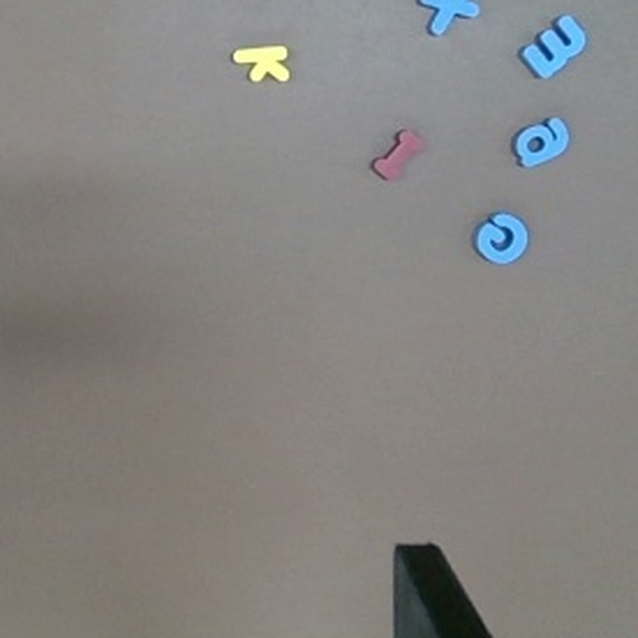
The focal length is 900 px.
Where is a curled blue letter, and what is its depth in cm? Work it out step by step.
Location: (539, 142)
Edges: (516, 155), (565, 130)
Span in pixels = √((565 - 516)² + (155 - 130)²) = 55 px
True span ≈ 3.5 cm
Depth = focal length × true span / span in pixels = 900 × 3.5 / 55 = 57.3 cm
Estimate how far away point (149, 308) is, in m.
0.599
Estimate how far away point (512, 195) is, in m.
0.581
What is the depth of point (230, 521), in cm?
62.4
